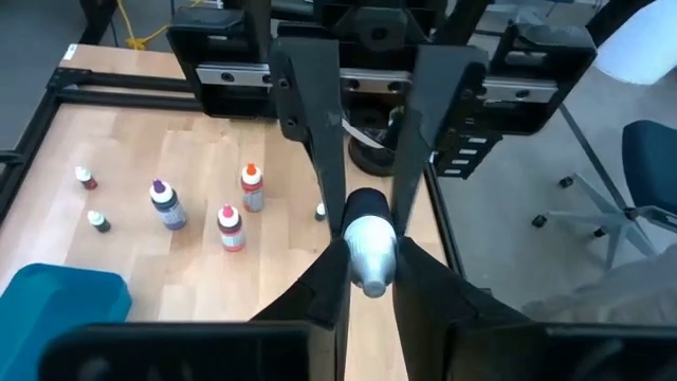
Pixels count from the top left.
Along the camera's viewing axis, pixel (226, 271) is 54.6 cm out.
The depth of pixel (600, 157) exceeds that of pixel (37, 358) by 126.4 cm.
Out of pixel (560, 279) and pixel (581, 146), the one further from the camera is pixel (581, 146).
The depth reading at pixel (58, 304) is 47.4 cm.
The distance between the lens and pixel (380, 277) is 9.9 cm.
